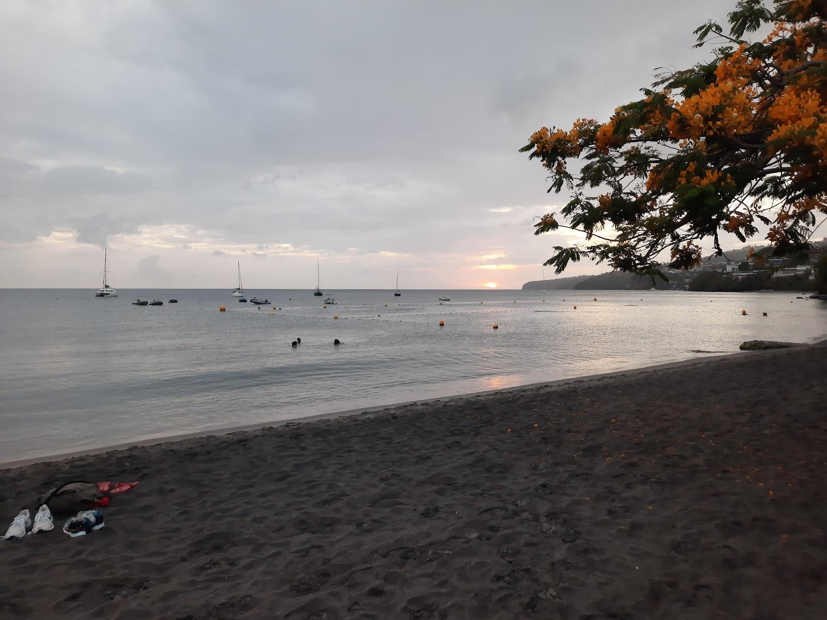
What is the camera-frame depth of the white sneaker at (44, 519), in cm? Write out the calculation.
Edge pixels: (43, 504), (43, 532)
Actual size across the view ≈ 35.6 cm
Size in the image = 532 - 504 = 28 px
Focal length ≈ 430 px
Depth = focal length * actual size / size in the image = 430 * 35.6 / 28 = 546.7 cm
